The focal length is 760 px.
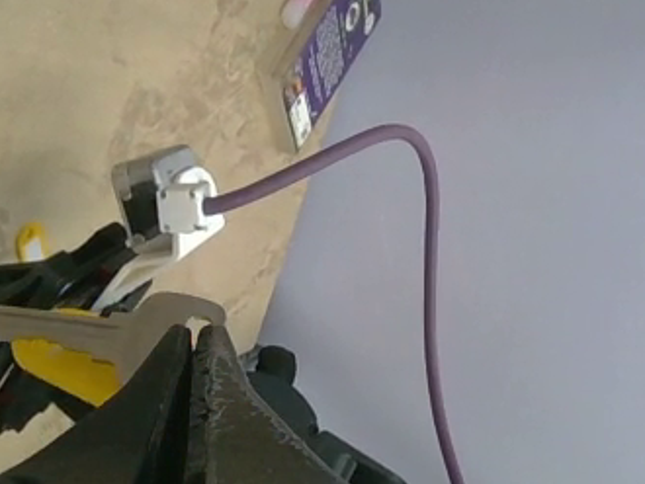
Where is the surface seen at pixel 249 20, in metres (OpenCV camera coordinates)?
(-0.061, -0.183, 0.619)

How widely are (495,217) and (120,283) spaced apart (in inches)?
23.60

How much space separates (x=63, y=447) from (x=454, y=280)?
82.9cm

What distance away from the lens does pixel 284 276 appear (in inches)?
38.02

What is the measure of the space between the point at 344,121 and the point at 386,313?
0.768 feet

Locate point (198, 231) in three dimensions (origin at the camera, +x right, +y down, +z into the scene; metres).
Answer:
(-0.054, -0.005, 0.326)

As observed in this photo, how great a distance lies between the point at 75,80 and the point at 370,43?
0.511 meters

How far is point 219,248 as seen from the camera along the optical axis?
0.735 m

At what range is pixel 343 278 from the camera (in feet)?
3.082

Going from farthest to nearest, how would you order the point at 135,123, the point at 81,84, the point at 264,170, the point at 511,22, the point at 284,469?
the point at 511,22, the point at 264,170, the point at 135,123, the point at 81,84, the point at 284,469

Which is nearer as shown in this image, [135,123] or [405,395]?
[135,123]

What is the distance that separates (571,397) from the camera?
2.830 feet

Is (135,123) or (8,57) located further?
(135,123)

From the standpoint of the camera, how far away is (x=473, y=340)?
894mm

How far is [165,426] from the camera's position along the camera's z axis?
0.303 feet

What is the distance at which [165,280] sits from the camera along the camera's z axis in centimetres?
65.9

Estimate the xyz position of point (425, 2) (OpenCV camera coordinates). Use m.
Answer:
(0.115, -0.273, 0.874)

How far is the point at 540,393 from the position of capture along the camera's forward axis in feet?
2.867

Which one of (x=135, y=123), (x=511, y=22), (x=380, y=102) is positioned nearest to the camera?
(x=135, y=123)

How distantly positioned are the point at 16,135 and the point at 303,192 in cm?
49.3

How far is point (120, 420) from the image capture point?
0.301 ft

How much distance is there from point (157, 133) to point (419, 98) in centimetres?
41.1

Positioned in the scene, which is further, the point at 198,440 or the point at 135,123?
the point at 135,123
